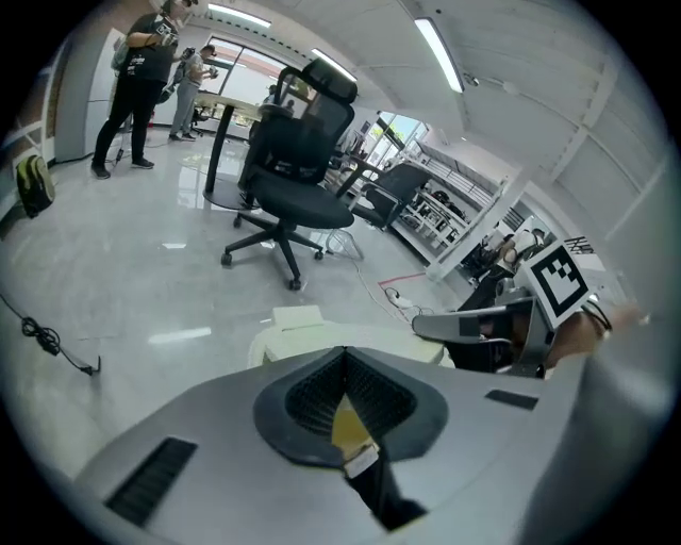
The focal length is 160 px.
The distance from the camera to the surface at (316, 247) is 1119 mm.
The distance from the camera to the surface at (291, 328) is 281 mm.
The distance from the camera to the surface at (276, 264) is 926 mm.
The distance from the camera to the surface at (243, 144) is 3017 mm.
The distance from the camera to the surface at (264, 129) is 431 mm.
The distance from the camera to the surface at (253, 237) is 799 mm.
